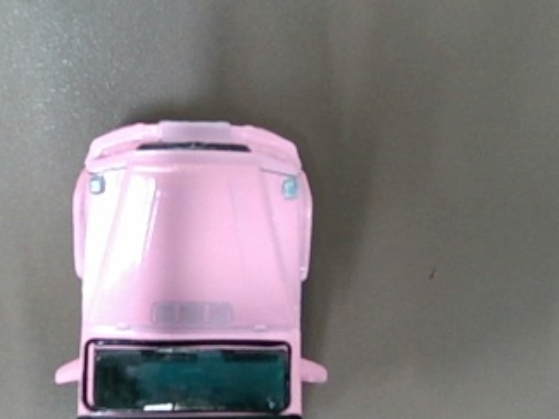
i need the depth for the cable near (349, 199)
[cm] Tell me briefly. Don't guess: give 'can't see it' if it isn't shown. can't see it
